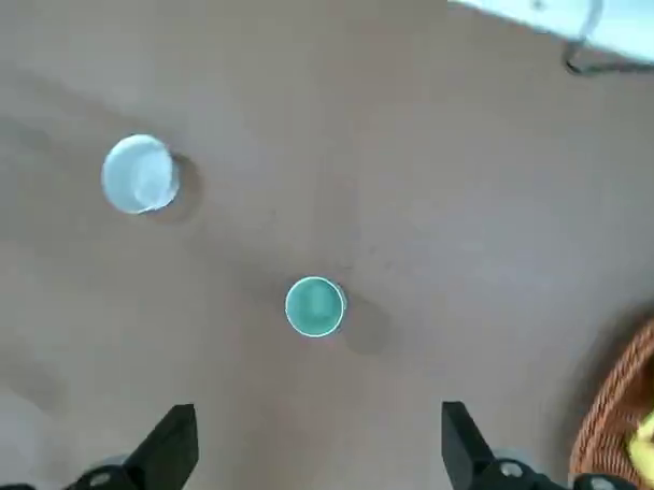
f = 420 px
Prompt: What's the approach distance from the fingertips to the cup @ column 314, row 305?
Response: Approx. 43.9 centimeters.

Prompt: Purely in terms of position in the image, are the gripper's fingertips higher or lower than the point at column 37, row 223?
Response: Lower.

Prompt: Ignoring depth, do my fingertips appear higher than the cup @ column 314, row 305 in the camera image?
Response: No.

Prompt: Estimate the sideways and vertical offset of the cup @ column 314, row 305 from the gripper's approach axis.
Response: Left: 3.8 centimeters; down: 6.3 centimeters.

